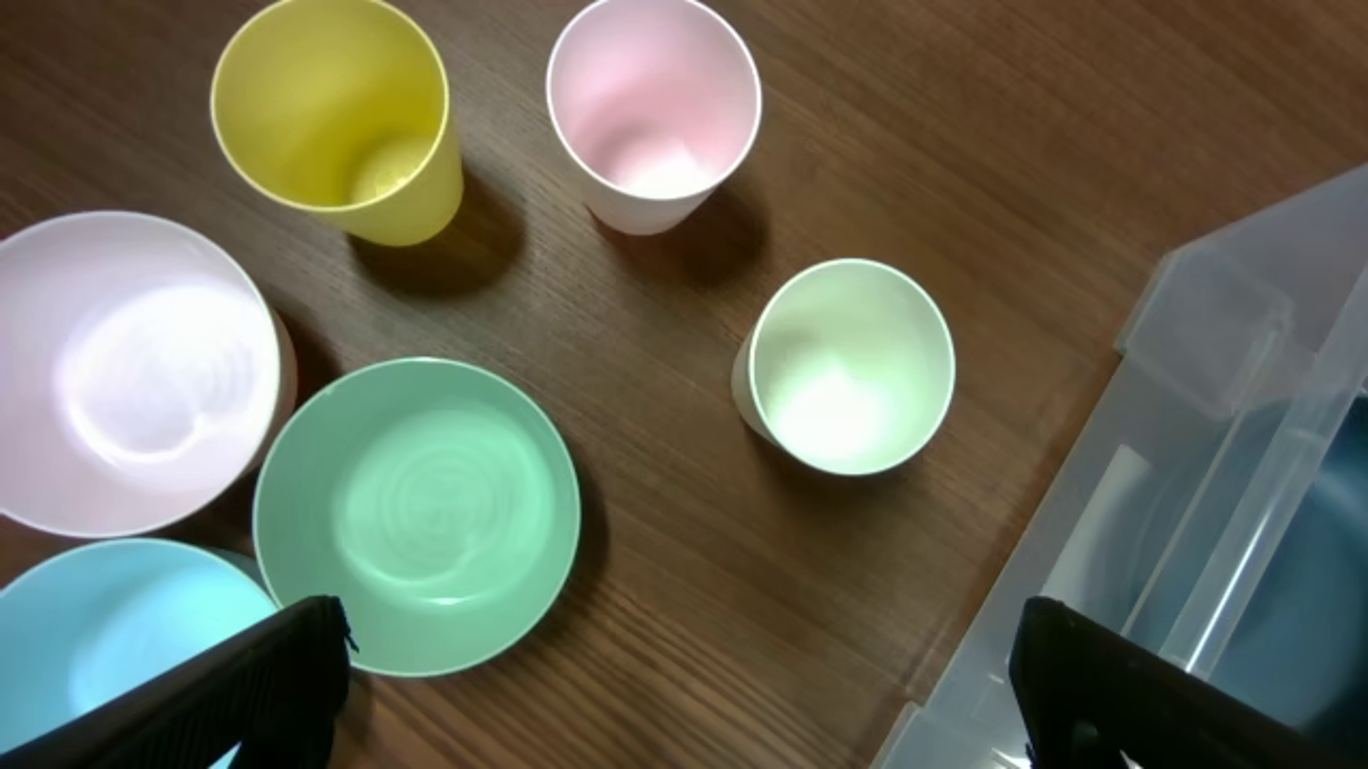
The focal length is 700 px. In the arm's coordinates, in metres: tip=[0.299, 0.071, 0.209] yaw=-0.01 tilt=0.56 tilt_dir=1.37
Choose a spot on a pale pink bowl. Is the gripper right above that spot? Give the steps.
Pale pink bowl: at (144, 340)
Where the gripper would land: (622, 504)
Error right in the image ≈ -0.207 m
Error up in the image ≈ 0.069 m
Image right, in the arm's axes = (cos(yaw), sin(yaw)) = (cos(-0.01), sin(-0.01)) = (1.000, -0.010)
Image up, in the arm's axes = (-sin(yaw), cos(yaw)) = (0.010, 1.000)
Move = error right · image right + error up · image up = -0.207 · (1.000, -0.010) + 0.069 · (0.010, 1.000) = (-0.206, 0.071) m
New position = tip + move = (0.299, 0.071) + (-0.206, 0.071) = (0.093, 0.142) m
Length of the move = √((-0.206)² + 0.071²) = 0.218 m
Lined up (within 0.02 m)? 0.218 ≥ 0.02, so no
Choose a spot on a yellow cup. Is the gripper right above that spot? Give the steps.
Yellow cup: at (334, 127)
Where the gripper would land: (622, 504)
Error right in the image ≈ -0.125 m
Error up in the image ≈ 0.158 m
Image right, in the arm's axes = (cos(yaw), sin(yaw)) = (cos(-0.01), sin(-0.01)) = (1.000, -0.010)
Image up, in the arm's axes = (-sin(yaw), cos(yaw)) = (0.010, 1.000)
Move = error right · image right + error up · image up = -0.125 · (1.000, -0.010) + 0.158 · (0.010, 1.000) = (-0.123, 0.159) m
New position = tip + move = (0.299, 0.071) + (-0.123, 0.159) = (0.176, 0.230) m
Length of the move = √((-0.123)² + 0.159²) = 0.201 m
Lined up (within 0.02 m)? 0.201 ≥ 0.02, so no
